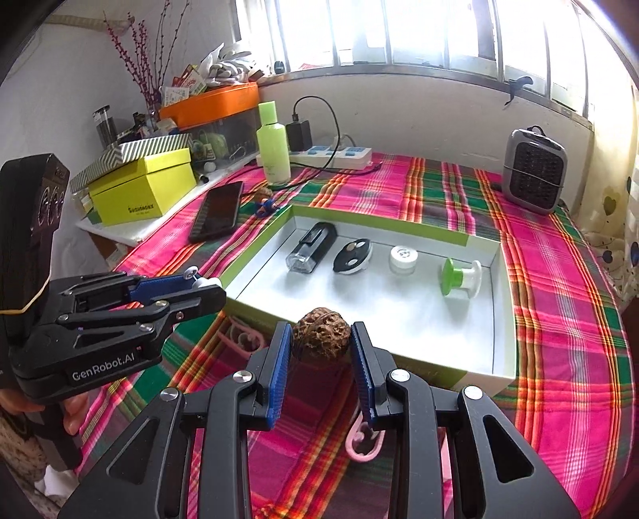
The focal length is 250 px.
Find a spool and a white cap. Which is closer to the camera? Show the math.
Spool: pixel (453, 278), depth: about 18.2 cm
White cap: pixel (402, 260), depth: about 21.5 cm
Compare the depths: 18.2 < 21.5
Closer to the camera: spool
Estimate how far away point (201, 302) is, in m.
0.14
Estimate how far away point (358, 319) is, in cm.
19.8
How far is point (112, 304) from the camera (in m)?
0.13
